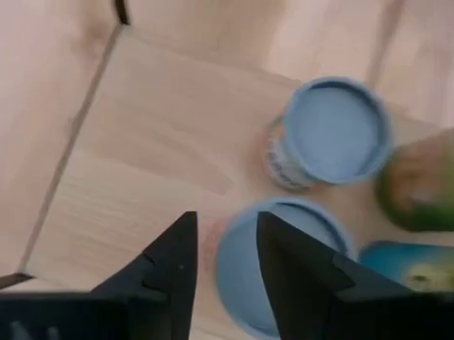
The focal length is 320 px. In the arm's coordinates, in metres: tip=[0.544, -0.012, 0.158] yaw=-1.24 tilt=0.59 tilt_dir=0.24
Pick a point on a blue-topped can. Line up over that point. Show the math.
Blue-topped can: pixel (326, 141)
Spot straight below the gripper: (205, 241)
Error right in the picture ≈ 0.070 m
Error up in the picture ≈ 0.059 m
Picture right, in the arm's axes = (cos(yaw), sin(yaw)) = (cos(-1.24), sin(-1.24)) = (0.325, -0.946)
Picture up, in the arm's axes = (-sin(yaw), cos(yaw)) = (0.946, 0.325)
Move = error right × picture right + error up × picture up = 0.070 × (0.325, -0.946) + 0.059 × (0.946, 0.325) = (0.079, -0.047) m
Goal = tip + move = (0.544, -0.012) + (0.079, -0.047) = (0.623, -0.059) m
Length of the move = √(0.079² + (-0.047)²) = 0.092 m
Lined up before the move (within 0.02 m)? 0.092 ≥ 0.02, so no
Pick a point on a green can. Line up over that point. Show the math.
Green can: pixel (447, 180)
Spot straight below the gripper: (205, 241)
Error right in the picture ≈ 0.128 m
Error up in the picture ≈ 0.031 m
Picture right, in the arm's axes = (cos(yaw), sin(yaw)) = (cos(-1.24), sin(-1.24)) = (0.325, -0.946)
Picture up, in the arm's axes = (-sin(yaw), cos(yaw)) = (0.946, 0.325)
Move = error right × picture right + error up × picture up = 0.128 × (0.325, -0.946) + 0.031 × (0.946, 0.325) = (0.071, -0.111) m
Goal = tip + move = (0.544, -0.012) + (0.071, -0.111) = (0.615, -0.123) m
Length of the move = √(0.071² + (-0.111)²) = 0.132 m
Lined up before the move (within 0.02 m)? 0.132 ≥ 0.02, so no
